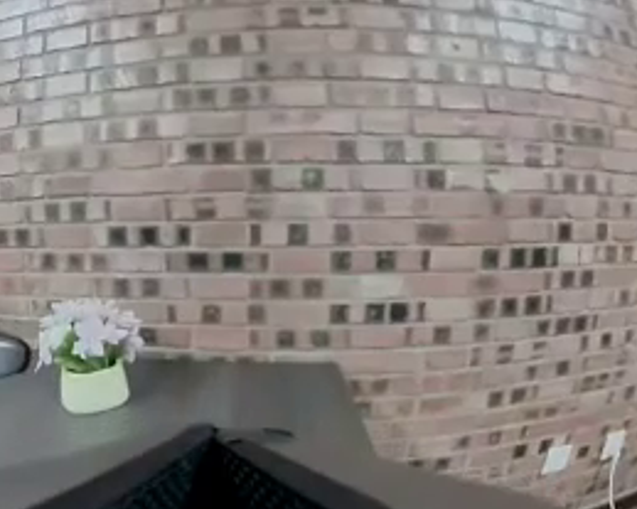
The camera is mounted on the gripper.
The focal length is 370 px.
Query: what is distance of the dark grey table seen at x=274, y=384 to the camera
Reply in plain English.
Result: Roughly 0.740m.
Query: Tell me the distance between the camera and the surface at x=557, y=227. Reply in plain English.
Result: 0.918m from the camera.
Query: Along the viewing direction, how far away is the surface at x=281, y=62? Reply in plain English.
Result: Somewhere near 0.755m.
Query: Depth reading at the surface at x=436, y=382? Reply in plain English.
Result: That's 0.923m.
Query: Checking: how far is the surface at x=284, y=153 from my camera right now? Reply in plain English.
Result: Estimated at 0.784m.
